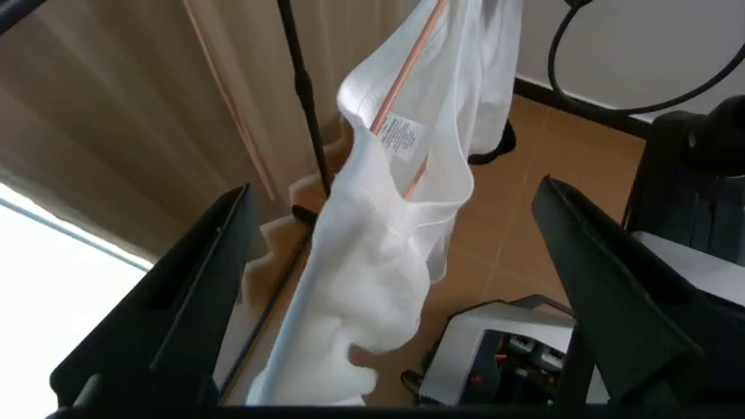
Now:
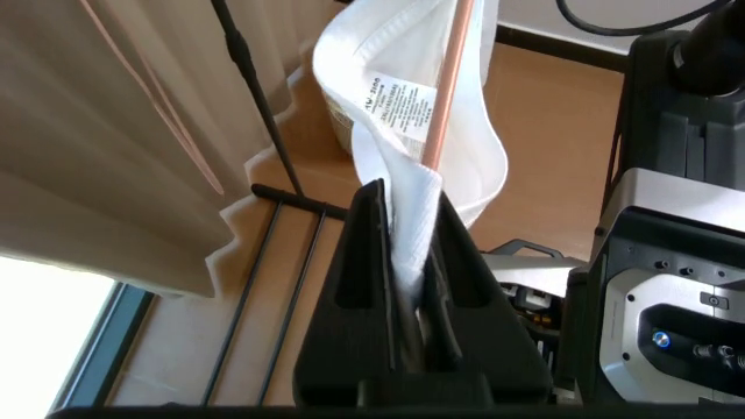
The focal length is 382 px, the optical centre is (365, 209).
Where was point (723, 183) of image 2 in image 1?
[726, 256]
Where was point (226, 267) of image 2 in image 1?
[256, 278]
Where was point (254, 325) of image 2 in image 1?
[272, 338]
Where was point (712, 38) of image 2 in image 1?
[721, 125]
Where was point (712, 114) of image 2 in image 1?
[723, 192]
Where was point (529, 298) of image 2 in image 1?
[544, 356]
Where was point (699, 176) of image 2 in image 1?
[702, 247]
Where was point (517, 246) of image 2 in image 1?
[538, 301]
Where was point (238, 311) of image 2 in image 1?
[259, 322]
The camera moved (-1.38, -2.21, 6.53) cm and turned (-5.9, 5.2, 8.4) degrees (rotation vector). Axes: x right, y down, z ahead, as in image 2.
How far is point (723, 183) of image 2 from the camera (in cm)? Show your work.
Match in image 1: (726, 256)
Lens distortion: too large to triangulate
Depth ≈ 43.4 cm
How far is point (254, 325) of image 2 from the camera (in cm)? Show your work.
Match in image 1: (272, 338)
Lens distortion: small
With the camera's turn undone = (272, 338) rotated by (5.9, -5.2, -8.4) degrees = (255, 313)
Shift in y = 313 − 325 = -12 px
Pixels from centre = 313 − 209 = 104 px
Depth = (focal length × move down − pixels from centre × move ahead) / shift = (382 × (-2.21) − 104 × 6.53) / (-12) = (-844.22 − 679.12) / (-12) = -1523.34 / (-12) = 126.9 cm
